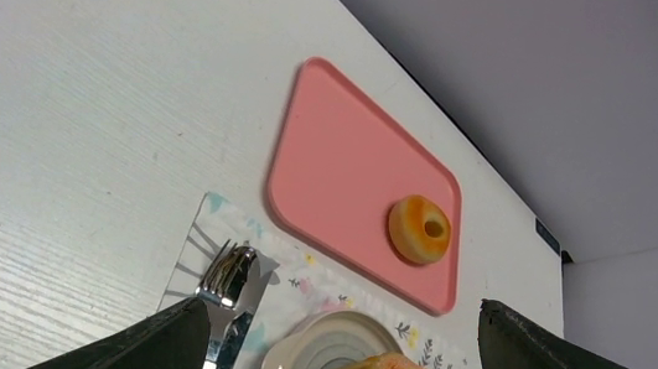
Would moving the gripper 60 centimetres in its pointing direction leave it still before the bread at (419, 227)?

no

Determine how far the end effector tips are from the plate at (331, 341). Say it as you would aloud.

thirty-two centimetres

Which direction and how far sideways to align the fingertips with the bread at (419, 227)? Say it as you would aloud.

right by seven centimetres

